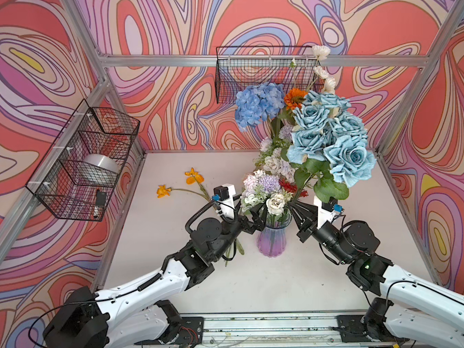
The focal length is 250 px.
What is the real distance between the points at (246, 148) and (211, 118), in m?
0.240
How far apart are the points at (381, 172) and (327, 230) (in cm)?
70.7
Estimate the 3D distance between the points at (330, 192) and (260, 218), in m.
0.209
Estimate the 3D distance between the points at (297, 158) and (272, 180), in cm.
19.0
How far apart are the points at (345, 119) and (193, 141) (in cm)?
88.1
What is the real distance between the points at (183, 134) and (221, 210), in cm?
68.6
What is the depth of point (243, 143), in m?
1.257
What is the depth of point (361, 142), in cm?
45.1
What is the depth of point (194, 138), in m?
1.225
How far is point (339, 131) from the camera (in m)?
0.485
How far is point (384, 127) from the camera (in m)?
1.201
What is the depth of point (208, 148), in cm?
127.1
